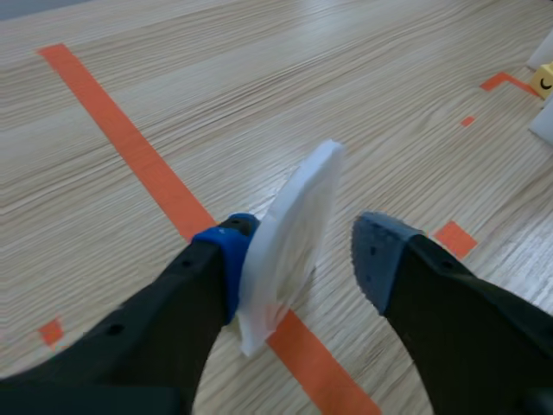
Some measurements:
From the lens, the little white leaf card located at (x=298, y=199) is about 0.102 m away.
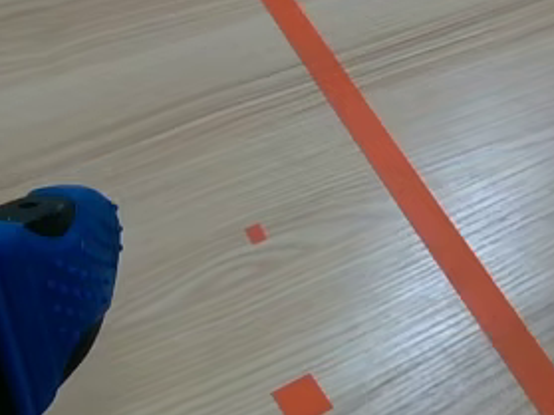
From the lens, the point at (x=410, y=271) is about 0.384 m away.
